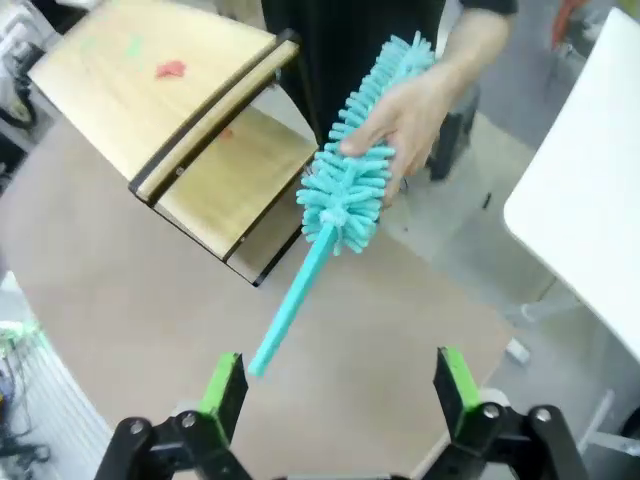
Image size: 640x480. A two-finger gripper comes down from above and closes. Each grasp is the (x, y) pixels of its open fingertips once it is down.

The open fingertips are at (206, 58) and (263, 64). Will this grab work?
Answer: No

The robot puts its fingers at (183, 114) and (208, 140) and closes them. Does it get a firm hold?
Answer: Yes

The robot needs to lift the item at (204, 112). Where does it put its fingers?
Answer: [[184, 118], [211, 131]]

